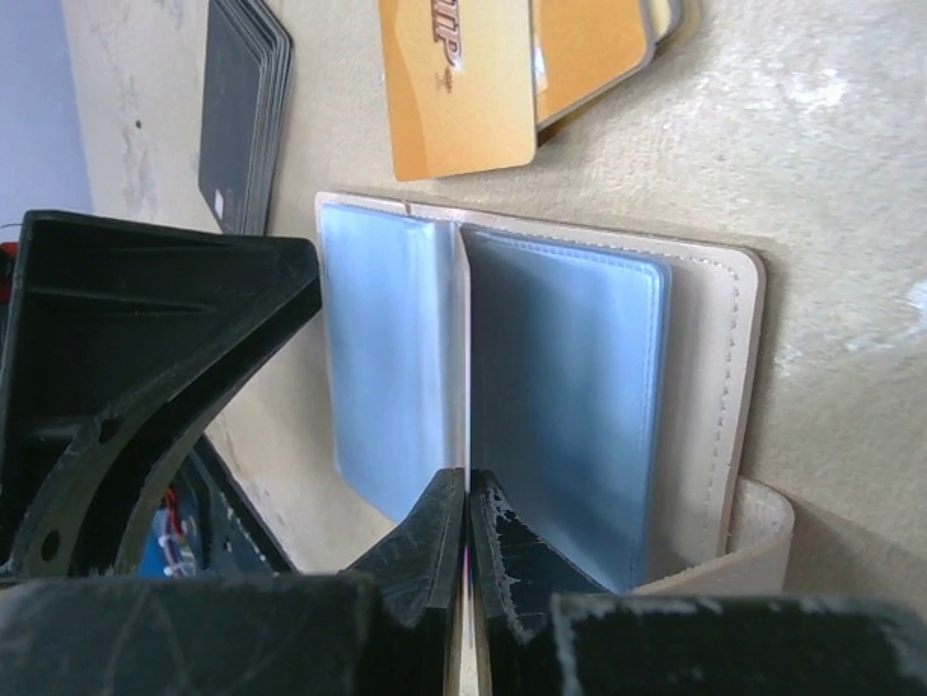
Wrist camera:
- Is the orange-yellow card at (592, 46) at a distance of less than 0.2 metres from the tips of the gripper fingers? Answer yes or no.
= yes
